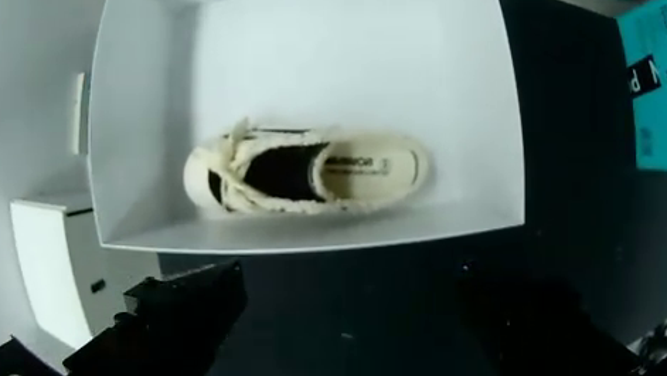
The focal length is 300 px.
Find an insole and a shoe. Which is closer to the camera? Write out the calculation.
Insole: at (367, 172), depth ≈ 31.5 cm
Shoe: at (254, 169), depth ≈ 27.9 cm
Comparison: 27.9 < 31.5
Answer: shoe
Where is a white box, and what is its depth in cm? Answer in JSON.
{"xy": [351, 19], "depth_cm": 33.9}
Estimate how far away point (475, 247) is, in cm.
34.7
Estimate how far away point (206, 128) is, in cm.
34.0
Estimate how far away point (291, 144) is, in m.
0.259
